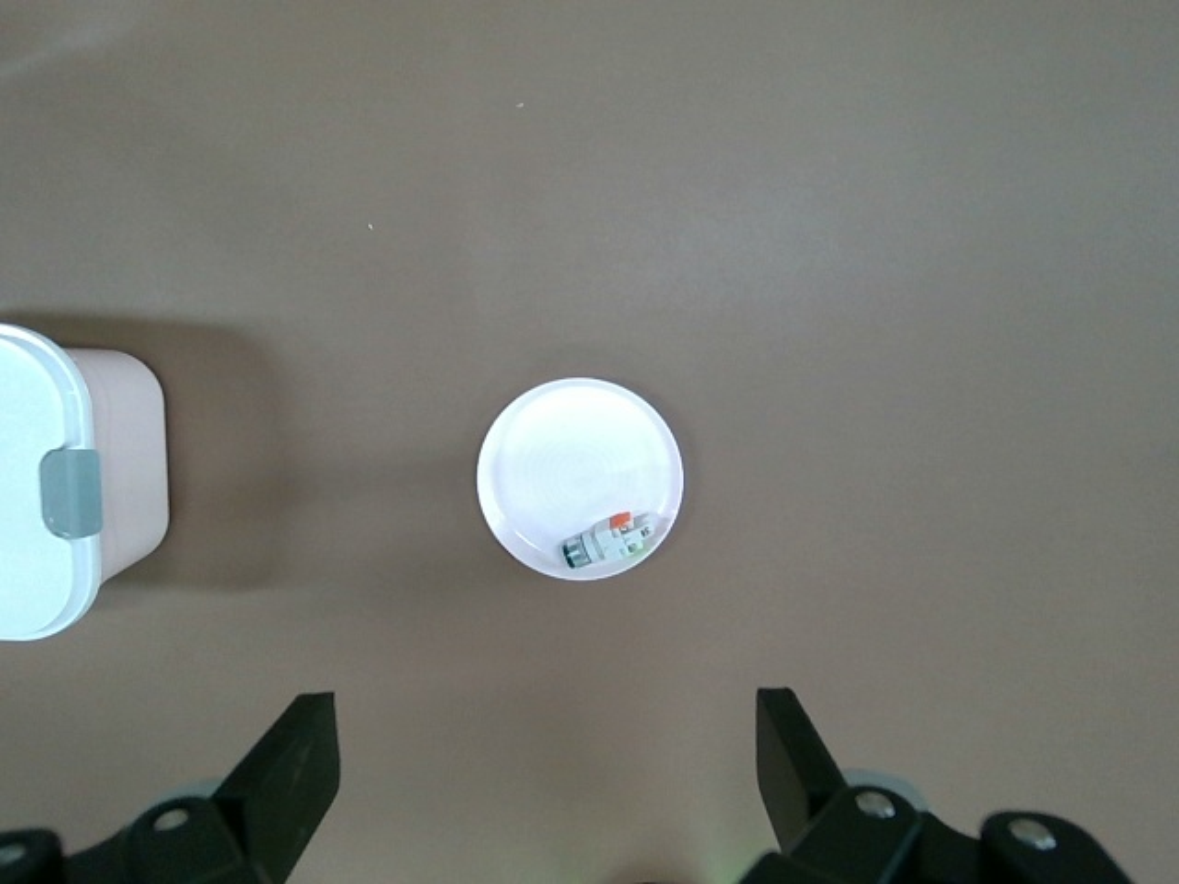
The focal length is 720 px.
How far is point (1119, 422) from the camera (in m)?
0.633
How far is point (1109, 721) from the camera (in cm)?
67.4
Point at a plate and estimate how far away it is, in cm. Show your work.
Location: (579, 455)
Edges: (478, 478), (682, 478)
Apparent size = 682 - 478 = 204 px
True size ≈ 18.5 cm
Distance = focal length × true size / apparent size = 720 × 18.5 / 204 = 65.3 cm
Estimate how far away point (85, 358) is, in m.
0.563
